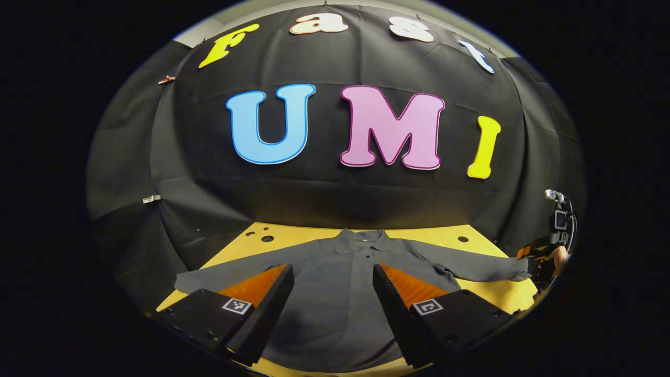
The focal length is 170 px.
Tell me the distance from the viewpoint to point x=290, y=82. [millimeters]

441 mm

Tell me the distance from the camera to point x=413, y=228. [millimeters]

687 mm

So how far away from us is point x=413, y=156 in this picture, in millimeters?

520 mm

Work out how far point x=413, y=228 is from point x=290, y=82. [millimeters]

829 mm

how much further is point x=231, y=212 than point x=226, y=169 from the cam
[millimeters]

112 mm

What is the depth value of point x=427, y=177, in millimeters?

554 mm

